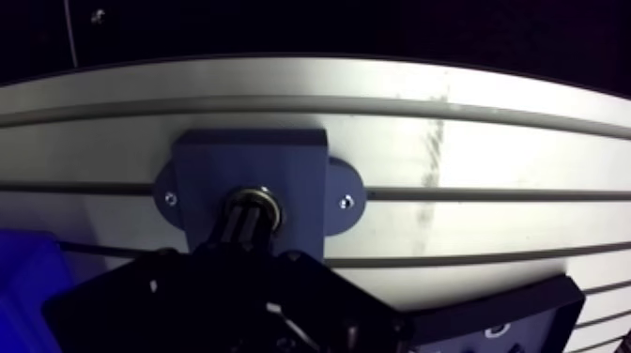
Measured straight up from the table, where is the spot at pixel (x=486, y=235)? Its height is 0.0cm.
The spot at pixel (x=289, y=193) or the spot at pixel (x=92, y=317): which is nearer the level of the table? It's the spot at pixel (x=289, y=193).
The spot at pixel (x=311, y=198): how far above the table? Its height is 2.2cm.
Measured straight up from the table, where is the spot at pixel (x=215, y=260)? Its height is 8.3cm.
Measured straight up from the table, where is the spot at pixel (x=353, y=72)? It's 0.0cm up.
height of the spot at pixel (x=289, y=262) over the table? It's 7.8cm up.
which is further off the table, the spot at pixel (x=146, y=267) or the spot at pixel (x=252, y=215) It's the spot at pixel (x=146, y=267).
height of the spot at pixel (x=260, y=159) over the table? Its height is 2.2cm.
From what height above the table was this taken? The camera is at 17.7cm.
